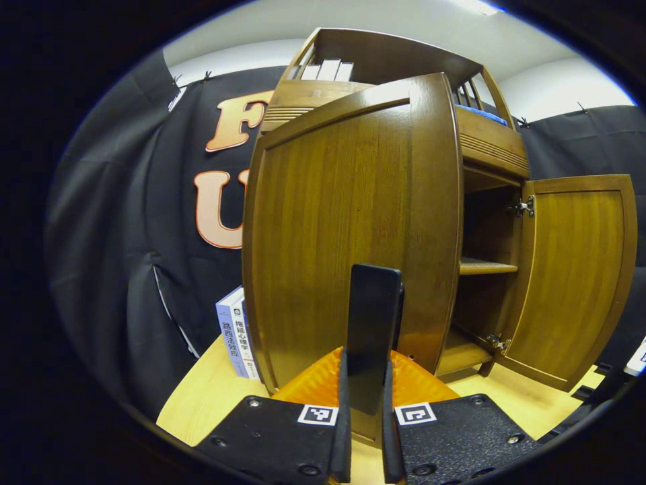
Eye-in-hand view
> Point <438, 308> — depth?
~11.4 cm
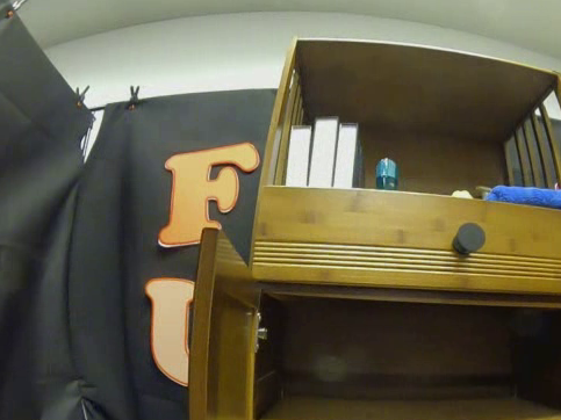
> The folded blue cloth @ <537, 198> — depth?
~49.9 cm
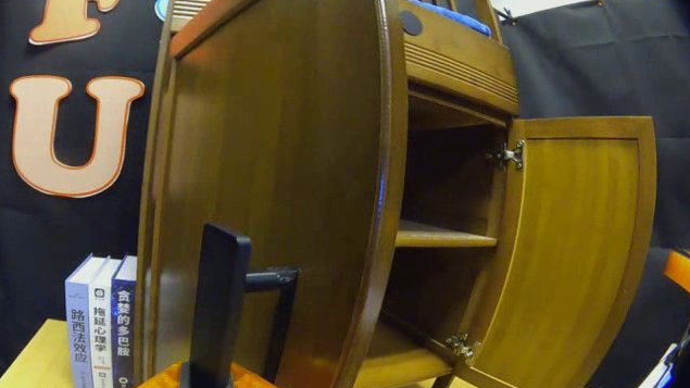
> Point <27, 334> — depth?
~56.8 cm
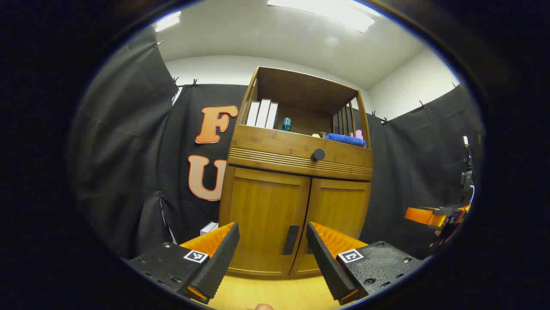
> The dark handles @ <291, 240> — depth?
~37.9 cm
